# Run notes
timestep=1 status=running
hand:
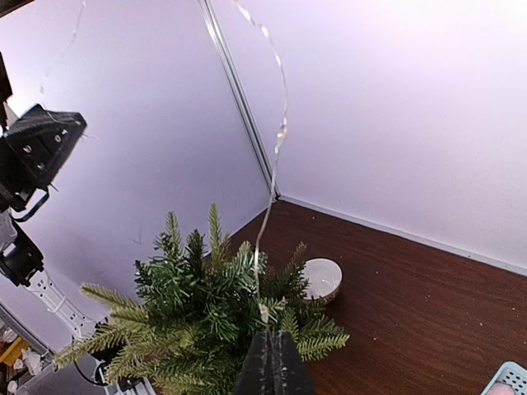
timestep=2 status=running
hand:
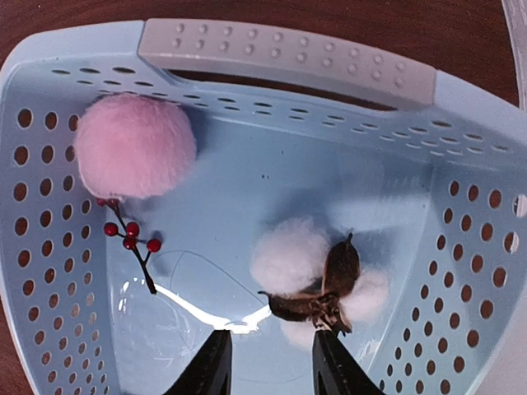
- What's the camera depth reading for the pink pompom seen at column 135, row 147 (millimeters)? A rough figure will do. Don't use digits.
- one hundred five millimetres
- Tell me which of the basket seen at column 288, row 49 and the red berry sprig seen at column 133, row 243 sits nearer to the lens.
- the basket
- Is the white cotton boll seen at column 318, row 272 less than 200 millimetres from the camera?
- yes
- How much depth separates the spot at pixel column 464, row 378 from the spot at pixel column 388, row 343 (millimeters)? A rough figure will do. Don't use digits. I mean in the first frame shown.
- one hundred twenty-six millimetres
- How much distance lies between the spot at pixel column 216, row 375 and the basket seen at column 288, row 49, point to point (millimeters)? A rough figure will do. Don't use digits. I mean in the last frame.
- ninety-two millimetres
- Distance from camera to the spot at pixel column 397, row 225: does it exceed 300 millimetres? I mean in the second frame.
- no
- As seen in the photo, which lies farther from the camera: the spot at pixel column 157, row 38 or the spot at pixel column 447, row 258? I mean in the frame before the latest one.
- the spot at pixel column 157, row 38
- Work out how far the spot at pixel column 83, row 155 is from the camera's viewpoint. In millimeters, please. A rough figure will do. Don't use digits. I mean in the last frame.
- one hundred two millimetres
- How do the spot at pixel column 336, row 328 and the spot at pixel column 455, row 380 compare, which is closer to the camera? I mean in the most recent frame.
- the spot at pixel column 455, row 380
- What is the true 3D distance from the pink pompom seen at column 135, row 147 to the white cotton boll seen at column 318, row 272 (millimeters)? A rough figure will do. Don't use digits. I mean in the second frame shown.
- one hundred one millimetres
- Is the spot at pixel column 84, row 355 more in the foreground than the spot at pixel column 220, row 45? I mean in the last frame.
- no
